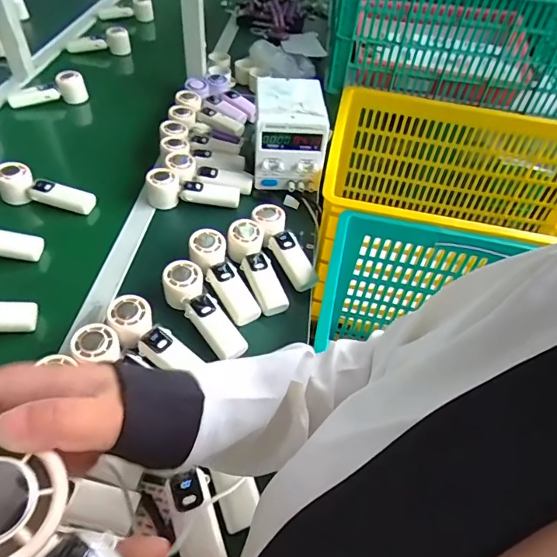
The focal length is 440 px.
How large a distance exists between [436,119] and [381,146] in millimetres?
149

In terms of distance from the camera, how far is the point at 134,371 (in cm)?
24.5

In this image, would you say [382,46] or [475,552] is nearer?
[475,552]

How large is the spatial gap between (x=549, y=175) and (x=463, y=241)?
1.895 ft

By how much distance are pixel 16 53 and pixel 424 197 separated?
1.104 meters

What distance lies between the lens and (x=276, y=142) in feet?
2.587

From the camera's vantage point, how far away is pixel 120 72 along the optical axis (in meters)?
1.266

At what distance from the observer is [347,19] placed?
3.304 ft

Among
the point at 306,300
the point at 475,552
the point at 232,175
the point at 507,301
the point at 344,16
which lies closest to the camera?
the point at 475,552

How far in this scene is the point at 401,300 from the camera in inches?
35.84

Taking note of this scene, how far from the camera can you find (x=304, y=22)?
4.859 feet

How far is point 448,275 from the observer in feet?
2.685

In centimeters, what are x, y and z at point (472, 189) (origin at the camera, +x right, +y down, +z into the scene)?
(53.0, -24.4, 119.7)

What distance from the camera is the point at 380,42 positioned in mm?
1015

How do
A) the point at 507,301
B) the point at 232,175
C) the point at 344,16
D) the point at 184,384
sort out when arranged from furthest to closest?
the point at 344,16
the point at 232,175
the point at 184,384
the point at 507,301

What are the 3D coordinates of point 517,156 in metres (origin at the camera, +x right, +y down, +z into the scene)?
(0.609, -0.310, 1.115)

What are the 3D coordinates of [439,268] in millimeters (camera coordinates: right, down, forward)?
(304, -19, 829)

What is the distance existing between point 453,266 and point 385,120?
1.555ft

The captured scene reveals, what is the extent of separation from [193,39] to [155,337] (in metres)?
0.749

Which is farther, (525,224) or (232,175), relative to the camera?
(525,224)

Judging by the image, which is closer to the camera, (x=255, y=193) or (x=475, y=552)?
(x=475, y=552)

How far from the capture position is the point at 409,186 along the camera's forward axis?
1.225 m

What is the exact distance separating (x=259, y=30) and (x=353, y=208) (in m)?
0.986
